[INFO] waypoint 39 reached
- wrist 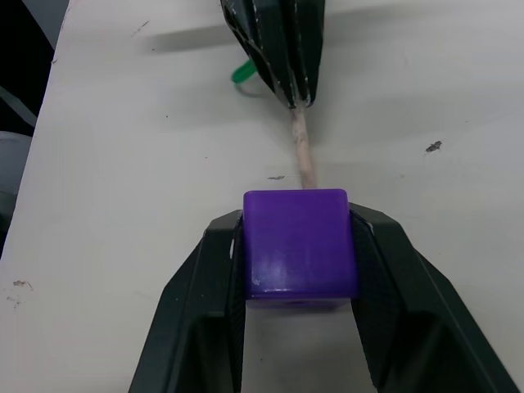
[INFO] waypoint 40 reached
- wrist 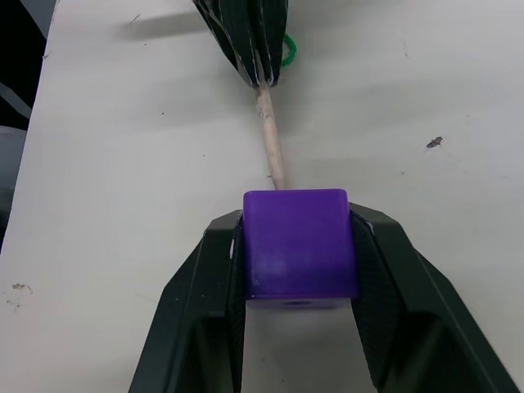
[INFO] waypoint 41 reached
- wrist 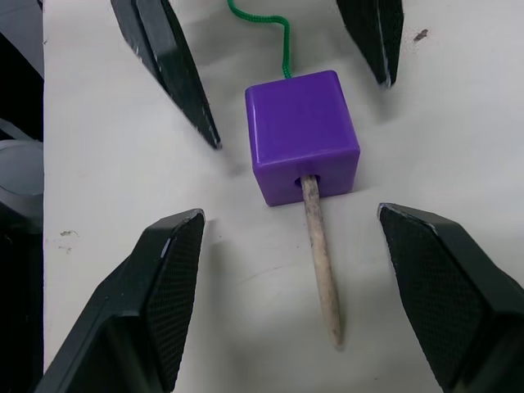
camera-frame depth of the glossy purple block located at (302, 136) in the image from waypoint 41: 0.088 m
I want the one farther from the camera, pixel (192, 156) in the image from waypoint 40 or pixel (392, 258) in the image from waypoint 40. Pixel (192, 156) in the image from waypoint 40
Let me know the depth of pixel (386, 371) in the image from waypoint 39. 0.067 m
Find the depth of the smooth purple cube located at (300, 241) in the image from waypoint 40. 0.080 m
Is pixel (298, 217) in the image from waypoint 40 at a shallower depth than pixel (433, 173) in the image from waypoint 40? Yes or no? Yes
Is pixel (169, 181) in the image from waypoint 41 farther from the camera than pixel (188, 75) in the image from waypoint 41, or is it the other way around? Pixel (169, 181) in the image from waypoint 41
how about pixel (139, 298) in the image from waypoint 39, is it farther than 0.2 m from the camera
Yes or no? No
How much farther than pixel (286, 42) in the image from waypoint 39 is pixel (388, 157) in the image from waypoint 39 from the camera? 0.025 m
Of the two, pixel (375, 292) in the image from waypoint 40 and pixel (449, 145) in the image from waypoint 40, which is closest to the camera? Pixel (375, 292) in the image from waypoint 40
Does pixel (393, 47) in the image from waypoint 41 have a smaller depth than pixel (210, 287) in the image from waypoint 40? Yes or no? No
